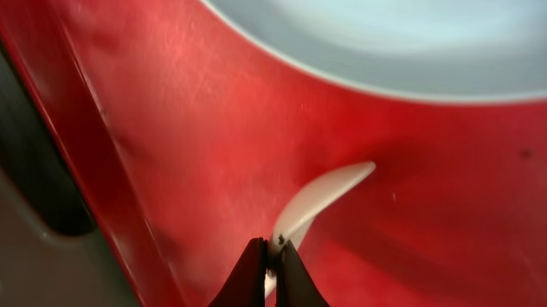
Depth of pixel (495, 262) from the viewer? 102 mm
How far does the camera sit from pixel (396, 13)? 79 mm
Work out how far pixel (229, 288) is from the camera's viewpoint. 62 mm
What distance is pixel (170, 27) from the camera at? 104 mm
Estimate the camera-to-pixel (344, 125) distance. 99 mm
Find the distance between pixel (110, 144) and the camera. 134 mm
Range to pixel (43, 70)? 117 mm
